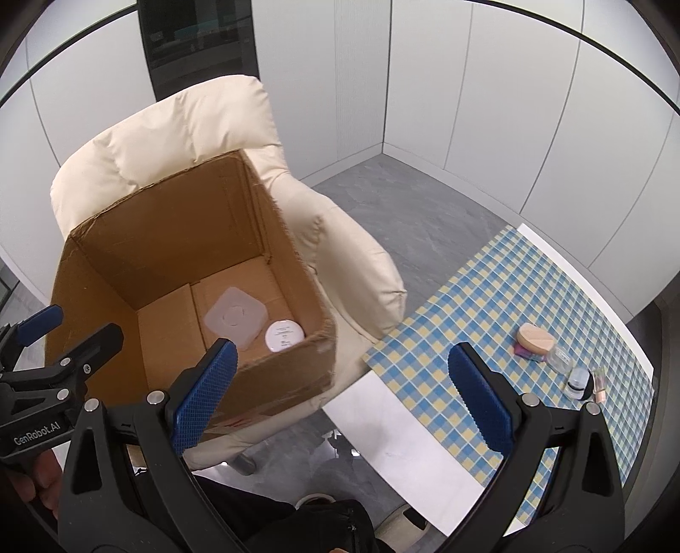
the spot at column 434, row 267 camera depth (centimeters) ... 98.7
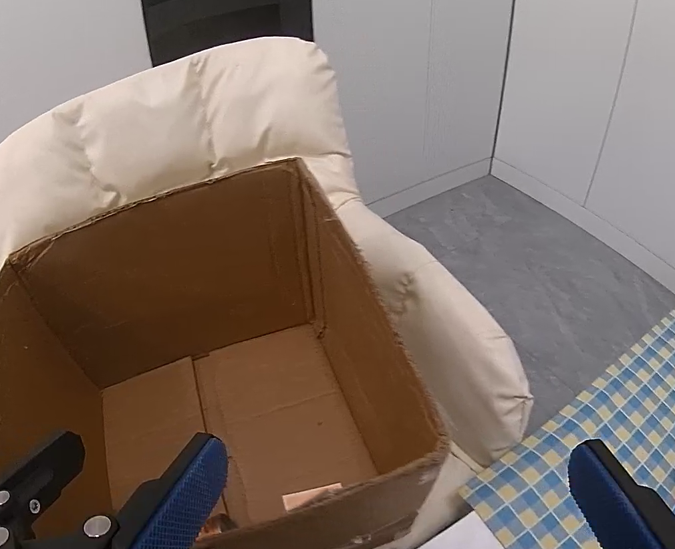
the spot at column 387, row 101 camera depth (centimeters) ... 110.4
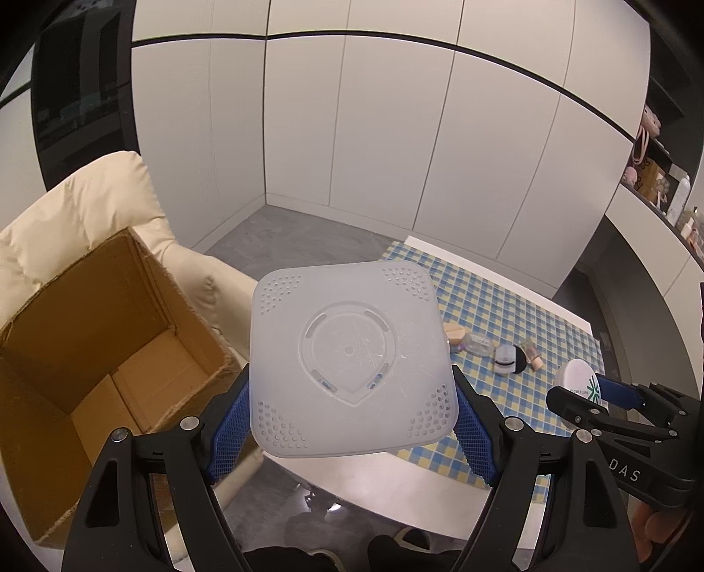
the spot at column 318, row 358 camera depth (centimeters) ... 10.1
